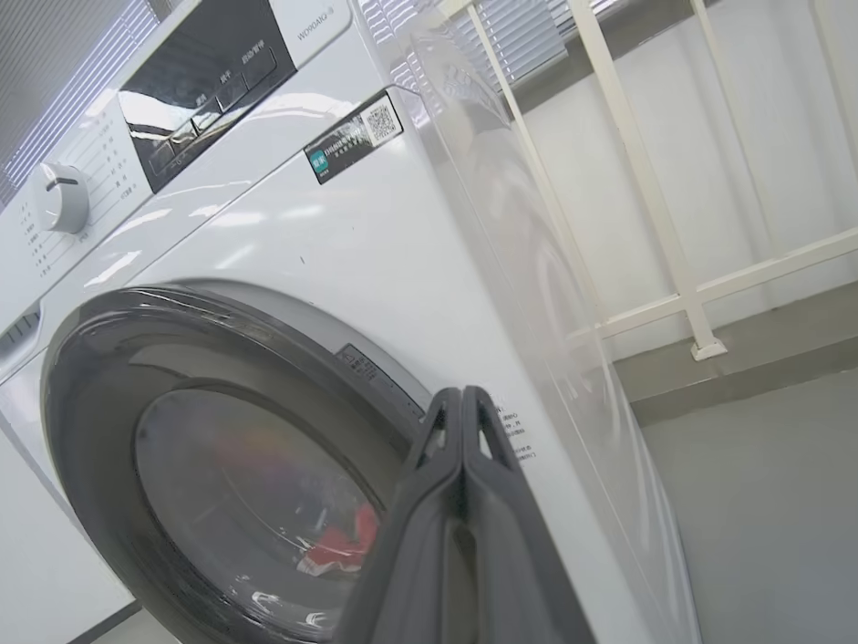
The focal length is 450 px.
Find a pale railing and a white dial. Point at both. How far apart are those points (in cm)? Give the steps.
Pale railing: at (686, 275), depth ~ 99.0 cm
White dial: at (61, 195), depth ~ 33.6 cm
Offset in the image plane ~ 82.9 cm
Depth offset = 99.0 - 33.6 = 65.4 cm
Total distance = sqrt(offset in the image plane**2 + depth offset**2) = sqrt(82.9**2 + 65.4**2) = 105.6 cm
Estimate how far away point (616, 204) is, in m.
1.012
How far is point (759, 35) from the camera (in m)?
0.842
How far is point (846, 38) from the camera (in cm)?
79.9
